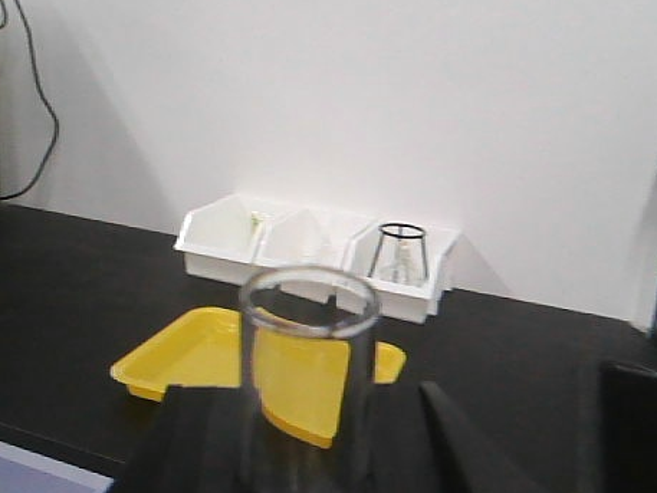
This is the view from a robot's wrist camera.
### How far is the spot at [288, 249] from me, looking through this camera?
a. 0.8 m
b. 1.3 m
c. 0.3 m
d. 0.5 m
b. 1.3 m

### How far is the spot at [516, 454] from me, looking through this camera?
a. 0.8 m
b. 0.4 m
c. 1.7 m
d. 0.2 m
a. 0.8 m

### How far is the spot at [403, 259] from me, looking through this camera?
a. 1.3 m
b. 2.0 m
a. 1.3 m

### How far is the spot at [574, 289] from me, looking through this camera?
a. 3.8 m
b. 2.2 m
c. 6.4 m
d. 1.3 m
d. 1.3 m

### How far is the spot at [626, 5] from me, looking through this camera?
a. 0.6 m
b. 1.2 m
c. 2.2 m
b. 1.2 m

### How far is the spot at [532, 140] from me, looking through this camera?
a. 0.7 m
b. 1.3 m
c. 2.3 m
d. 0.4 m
b. 1.3 m

